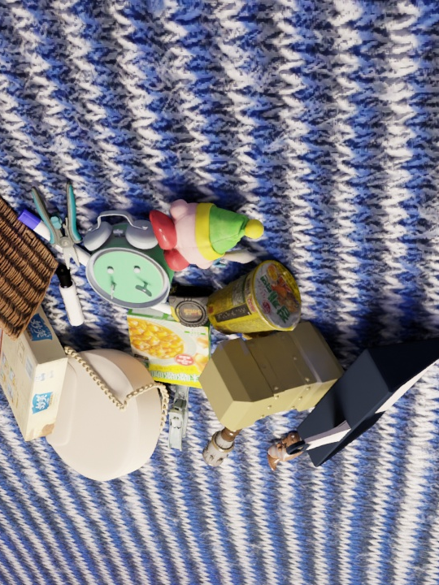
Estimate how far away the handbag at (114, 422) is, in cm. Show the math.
Edges: (106, 349), (106, 480)
Real size ≈ 22.0 cm
Size in the image = 480 - 349 = 131 px
Focal length ≈ 750 px
Distance = focal length * real size / size in the image = 750 * 22.0 / 131 = 126.0 cm
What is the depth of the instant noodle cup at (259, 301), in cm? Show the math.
Edges: (206, 302), (301, 302)
Real size ≈ 13.3 cm
Size in the image = 301 - 206 = 95 px
Distance = focal length * real size / size in the image = 750 * 13.3 / 95 = 105.0 cm
